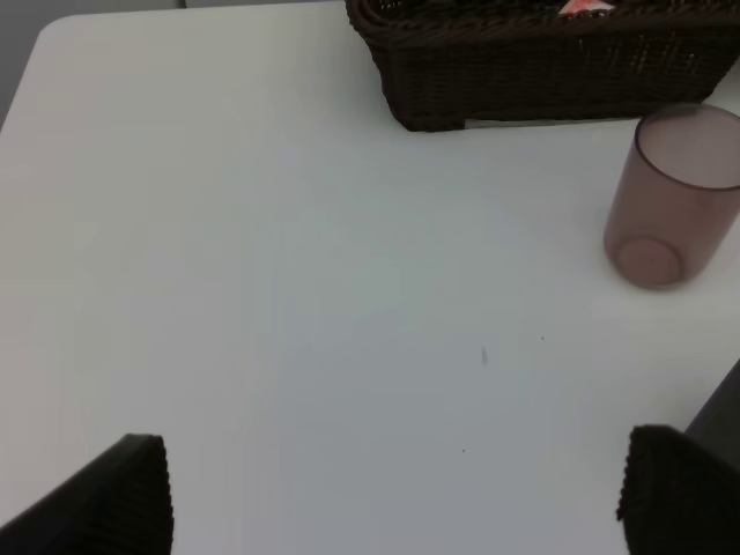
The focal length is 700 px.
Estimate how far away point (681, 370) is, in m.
0.424
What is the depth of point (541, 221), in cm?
50.3
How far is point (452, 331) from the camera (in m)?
0.446
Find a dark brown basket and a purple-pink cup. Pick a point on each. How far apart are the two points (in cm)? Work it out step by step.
Dark brown basket: pixel (544, 69), depth ≈ 50.5 cm
Purple-pink cup: pixel (673, 194), depth ≈ 39.1 cm
Difference across the image ≈ 11.3 cm
Depth difference = 50.5 - 39.1 = 11.4 cm
Straight-line distance = √(difference across the image² + depth difference²) = √(11.3² + 11.4²) = 16.1 cm
